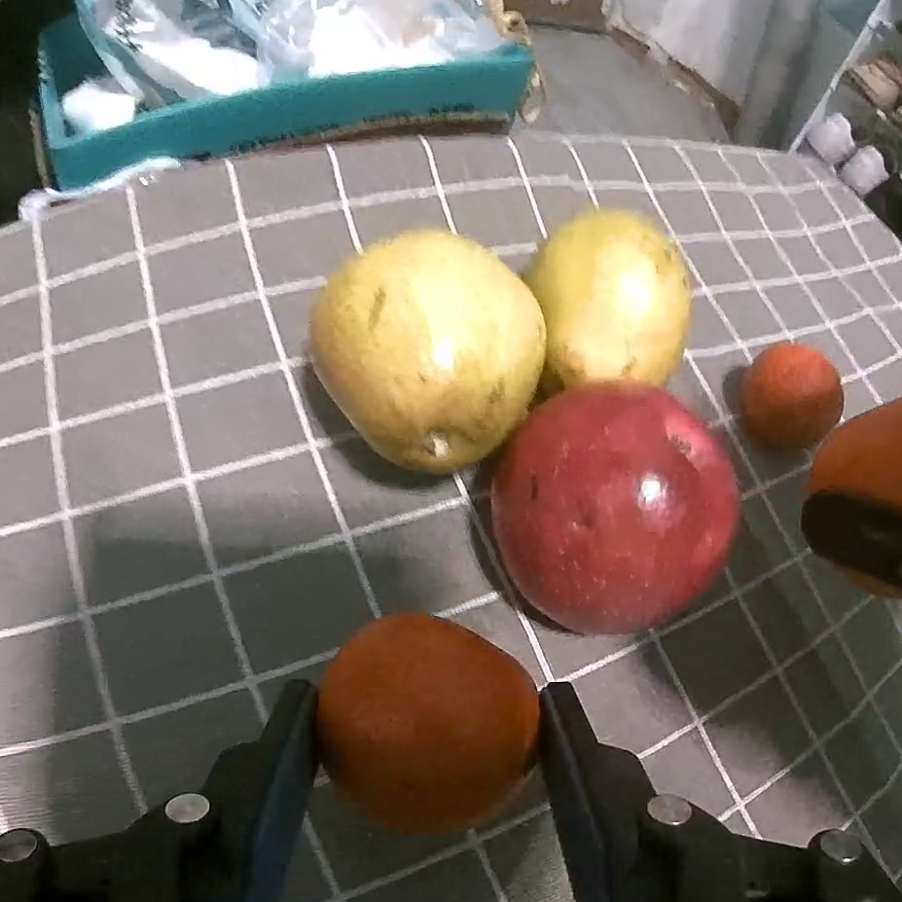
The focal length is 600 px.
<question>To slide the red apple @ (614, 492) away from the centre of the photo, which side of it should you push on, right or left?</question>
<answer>left</answer>
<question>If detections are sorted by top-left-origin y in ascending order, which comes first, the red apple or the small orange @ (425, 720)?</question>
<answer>the red apple</answer>
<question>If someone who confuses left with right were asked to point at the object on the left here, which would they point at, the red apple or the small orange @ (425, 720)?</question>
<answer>the red apple</answer>
